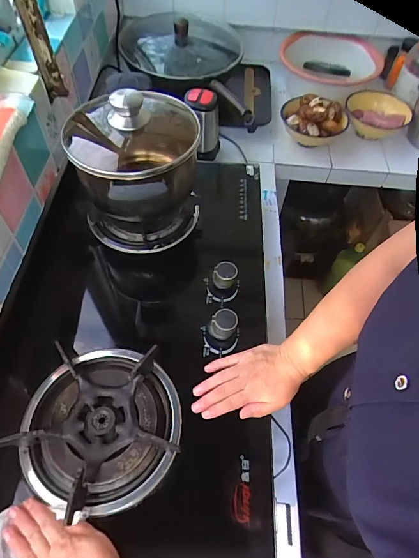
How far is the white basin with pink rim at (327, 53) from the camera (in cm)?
107.9
